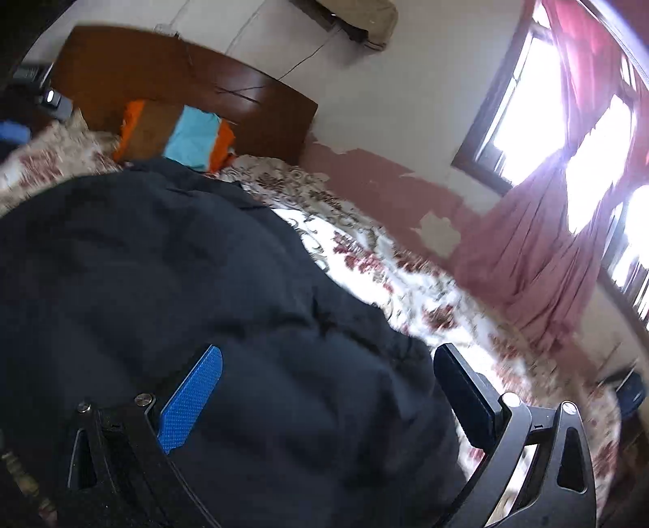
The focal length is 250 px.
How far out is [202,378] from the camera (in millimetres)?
86

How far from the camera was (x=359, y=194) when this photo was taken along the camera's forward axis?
1.259 meters

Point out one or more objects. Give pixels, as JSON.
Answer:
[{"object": "bedspread", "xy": [406, 280]}]

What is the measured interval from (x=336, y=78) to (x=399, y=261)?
1286 mm

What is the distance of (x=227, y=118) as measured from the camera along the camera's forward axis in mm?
926

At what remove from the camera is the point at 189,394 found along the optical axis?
0.240 feet

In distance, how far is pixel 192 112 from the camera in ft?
2.342

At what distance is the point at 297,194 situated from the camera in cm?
102.7

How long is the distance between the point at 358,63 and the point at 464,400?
171.7cm

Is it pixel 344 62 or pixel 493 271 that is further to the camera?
pixel 344 62

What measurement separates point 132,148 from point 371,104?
1.190 m

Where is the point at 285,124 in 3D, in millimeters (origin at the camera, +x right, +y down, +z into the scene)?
(-225, -826, 1188)

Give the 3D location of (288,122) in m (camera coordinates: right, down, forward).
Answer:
(-0.211, -0.844, 1.195)

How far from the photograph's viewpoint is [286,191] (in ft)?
3.459

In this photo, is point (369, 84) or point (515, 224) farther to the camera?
point (369, 84)

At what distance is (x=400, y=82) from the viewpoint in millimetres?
1023

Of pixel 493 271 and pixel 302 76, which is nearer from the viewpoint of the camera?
pixel 493 271

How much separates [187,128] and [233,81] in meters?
0.367
